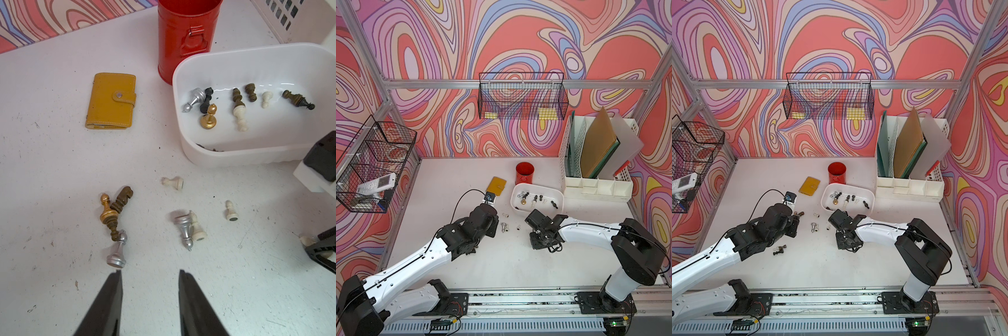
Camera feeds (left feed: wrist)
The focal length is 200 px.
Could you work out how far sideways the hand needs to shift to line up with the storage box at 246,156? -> right 0.122 meters
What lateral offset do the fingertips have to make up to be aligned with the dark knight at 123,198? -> left 0.034 meters
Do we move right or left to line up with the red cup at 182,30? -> right
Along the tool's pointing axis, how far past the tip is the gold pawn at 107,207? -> 0.164 meters
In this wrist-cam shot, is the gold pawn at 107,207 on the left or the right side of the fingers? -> left
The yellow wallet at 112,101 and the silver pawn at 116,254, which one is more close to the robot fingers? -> the silver pawn
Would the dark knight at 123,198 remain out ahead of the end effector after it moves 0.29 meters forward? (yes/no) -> no
